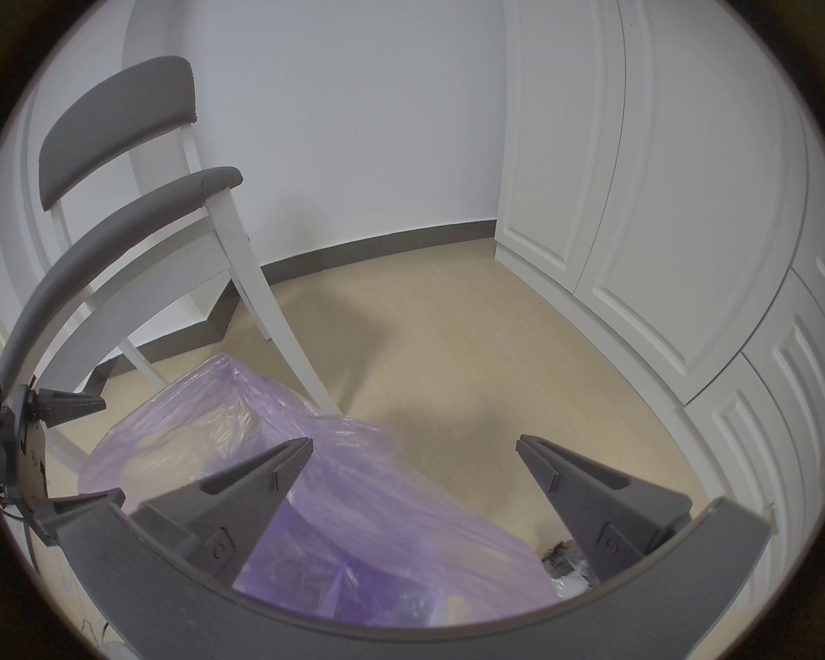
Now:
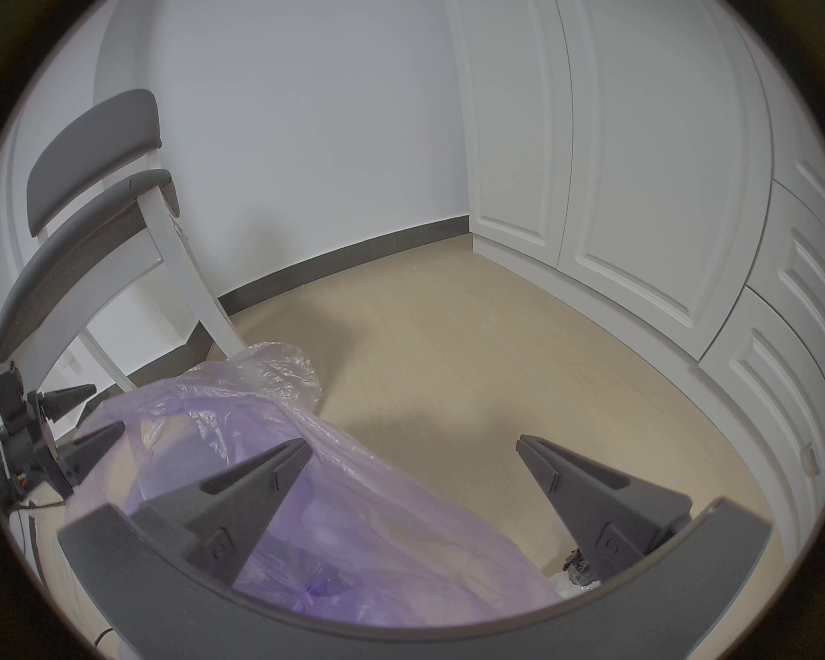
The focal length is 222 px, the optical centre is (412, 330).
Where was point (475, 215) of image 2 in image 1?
[502, 225]
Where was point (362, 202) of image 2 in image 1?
[392, 196]
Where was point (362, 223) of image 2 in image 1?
[390, 217]
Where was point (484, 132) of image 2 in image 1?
[525, 147]
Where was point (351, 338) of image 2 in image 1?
[373, 334]
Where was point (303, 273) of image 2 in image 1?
[327, 259]
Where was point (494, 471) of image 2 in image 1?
[493, 473]
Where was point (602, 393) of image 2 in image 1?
[594, 418]
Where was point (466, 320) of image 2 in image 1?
[483, 331]
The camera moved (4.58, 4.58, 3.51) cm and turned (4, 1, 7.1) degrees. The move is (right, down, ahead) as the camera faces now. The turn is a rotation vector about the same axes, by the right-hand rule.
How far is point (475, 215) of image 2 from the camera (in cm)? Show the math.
Same point in image 1: (502, 225)
Lens distortion: too large to triangulate
Estimated depth ~ 73.3 cm
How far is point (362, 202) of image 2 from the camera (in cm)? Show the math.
Same point in image 1: (392, 196)
Lens distortion: too large to triangulate
Estimated depth ~ 77.7 cm
